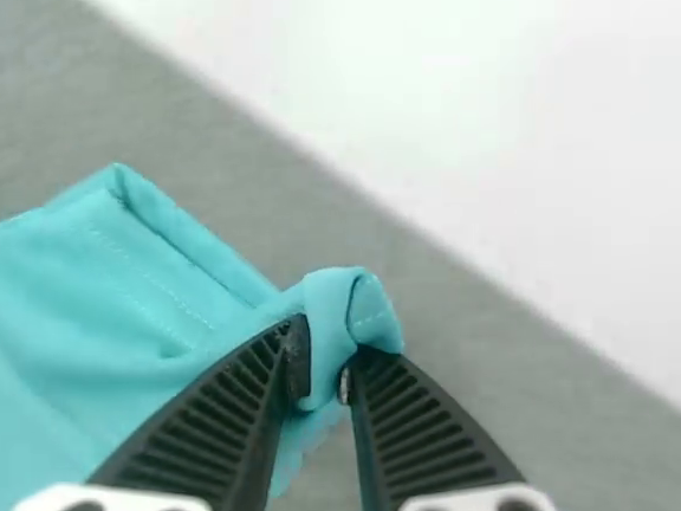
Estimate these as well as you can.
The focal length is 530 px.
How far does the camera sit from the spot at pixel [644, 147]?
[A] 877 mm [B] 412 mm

B

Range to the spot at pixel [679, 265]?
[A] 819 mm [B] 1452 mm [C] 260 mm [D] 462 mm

D

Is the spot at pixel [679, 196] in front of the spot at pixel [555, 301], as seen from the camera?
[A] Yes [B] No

A

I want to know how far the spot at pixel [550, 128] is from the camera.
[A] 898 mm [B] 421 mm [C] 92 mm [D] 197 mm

B

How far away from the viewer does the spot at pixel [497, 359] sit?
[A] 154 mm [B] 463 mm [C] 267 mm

B

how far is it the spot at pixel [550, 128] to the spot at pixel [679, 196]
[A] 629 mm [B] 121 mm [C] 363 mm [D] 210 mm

B

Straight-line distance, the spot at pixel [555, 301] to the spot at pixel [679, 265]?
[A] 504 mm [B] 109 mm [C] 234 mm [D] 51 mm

B

